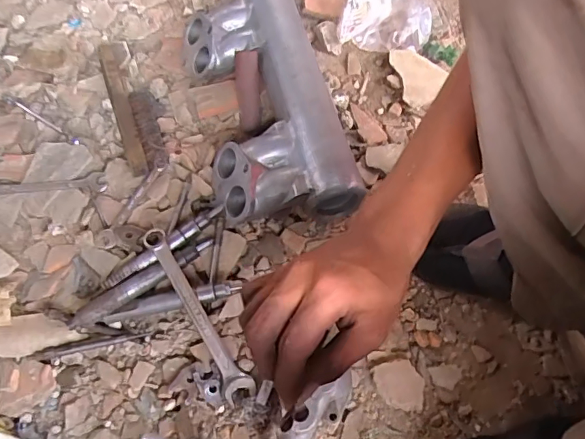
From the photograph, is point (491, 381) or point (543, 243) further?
point (491, 381)

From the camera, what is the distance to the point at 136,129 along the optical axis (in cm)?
60.4

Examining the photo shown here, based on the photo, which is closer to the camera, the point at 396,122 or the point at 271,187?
the point at 271,187

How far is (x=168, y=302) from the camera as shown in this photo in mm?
516

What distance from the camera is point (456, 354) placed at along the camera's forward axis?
0.512 m

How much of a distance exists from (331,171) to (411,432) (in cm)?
27.8

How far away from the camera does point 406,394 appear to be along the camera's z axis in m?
0.478

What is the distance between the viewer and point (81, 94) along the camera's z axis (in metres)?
0.664

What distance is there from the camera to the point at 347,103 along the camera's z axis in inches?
26.71

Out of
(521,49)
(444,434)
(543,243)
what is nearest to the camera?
(521,49)

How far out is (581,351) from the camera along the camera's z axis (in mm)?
512

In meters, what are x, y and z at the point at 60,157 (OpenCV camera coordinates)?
(-0.284, -0.076, 0.589)

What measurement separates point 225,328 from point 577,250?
34.3cm

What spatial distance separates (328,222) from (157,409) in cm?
27.7

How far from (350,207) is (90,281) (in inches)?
12.06

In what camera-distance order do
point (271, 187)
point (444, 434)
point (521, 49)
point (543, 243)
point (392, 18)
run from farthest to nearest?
1. point (392, 18)
2. point (271, 187)
3. point (444, 434)
4. point (543, 243)
5. point (521, 49)

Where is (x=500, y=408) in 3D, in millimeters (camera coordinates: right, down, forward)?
(211, 192, 487)

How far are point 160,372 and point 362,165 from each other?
13.56 inches

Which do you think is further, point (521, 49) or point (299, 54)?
point (299, 54)

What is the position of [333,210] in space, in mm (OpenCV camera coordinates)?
(49, -10, 562)

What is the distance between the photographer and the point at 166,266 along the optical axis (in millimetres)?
520

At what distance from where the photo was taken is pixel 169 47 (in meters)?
0.715

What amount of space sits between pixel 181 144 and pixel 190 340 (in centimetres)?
24.7
